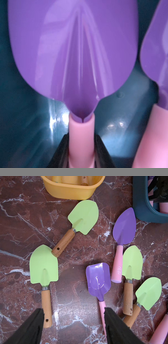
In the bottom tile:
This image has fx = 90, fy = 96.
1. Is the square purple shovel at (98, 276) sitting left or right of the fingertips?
right
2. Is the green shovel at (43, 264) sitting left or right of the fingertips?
left
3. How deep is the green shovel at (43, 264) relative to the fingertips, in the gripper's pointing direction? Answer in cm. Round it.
approximately 16cm
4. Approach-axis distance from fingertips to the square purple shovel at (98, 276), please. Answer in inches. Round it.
approximately 6in
